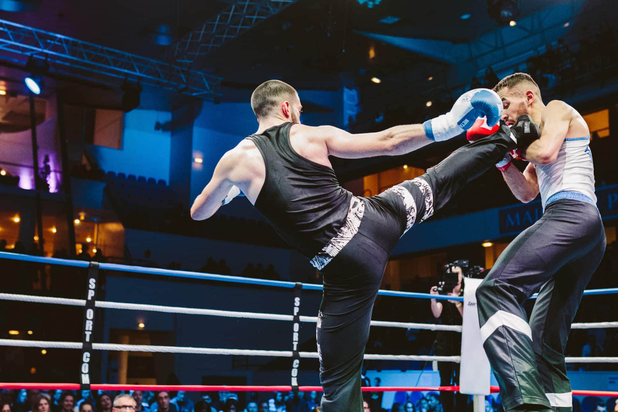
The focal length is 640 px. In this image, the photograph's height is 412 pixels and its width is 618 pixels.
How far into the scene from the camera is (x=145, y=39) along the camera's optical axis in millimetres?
14093

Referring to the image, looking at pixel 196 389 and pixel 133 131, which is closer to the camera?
pixel 196 389

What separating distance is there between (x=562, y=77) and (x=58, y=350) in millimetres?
10489

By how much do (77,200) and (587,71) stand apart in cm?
1104

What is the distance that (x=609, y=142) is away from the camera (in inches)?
500

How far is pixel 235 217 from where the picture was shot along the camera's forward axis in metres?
17.0

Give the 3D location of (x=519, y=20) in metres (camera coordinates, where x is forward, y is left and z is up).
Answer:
(14.10, -4.54, 4.02)

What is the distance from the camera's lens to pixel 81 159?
16252 millimetres

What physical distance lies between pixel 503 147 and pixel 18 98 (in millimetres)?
16601

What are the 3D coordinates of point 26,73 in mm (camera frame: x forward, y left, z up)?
(14278, 6286, 2941)

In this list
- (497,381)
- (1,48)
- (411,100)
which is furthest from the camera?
(411,100)

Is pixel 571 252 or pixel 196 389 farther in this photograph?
pixel 196 389

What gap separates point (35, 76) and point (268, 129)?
42.3ft

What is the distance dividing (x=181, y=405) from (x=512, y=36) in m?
11.2

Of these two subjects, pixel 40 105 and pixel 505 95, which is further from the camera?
pixel 40 105

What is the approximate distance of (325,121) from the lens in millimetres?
17845

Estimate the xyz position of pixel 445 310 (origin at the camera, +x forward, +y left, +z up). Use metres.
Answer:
(7.84, -1.65, -1.27)

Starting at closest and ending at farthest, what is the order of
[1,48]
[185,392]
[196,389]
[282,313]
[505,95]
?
[505,95] < [196,389] < [185,392] < [1,48] < [282,313]

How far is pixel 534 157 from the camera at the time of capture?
2.05 m

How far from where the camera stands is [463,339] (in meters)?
4.09

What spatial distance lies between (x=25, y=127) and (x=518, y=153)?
1685cm

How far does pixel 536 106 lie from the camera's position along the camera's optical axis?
2.24 meters

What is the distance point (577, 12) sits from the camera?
13385 millimetres
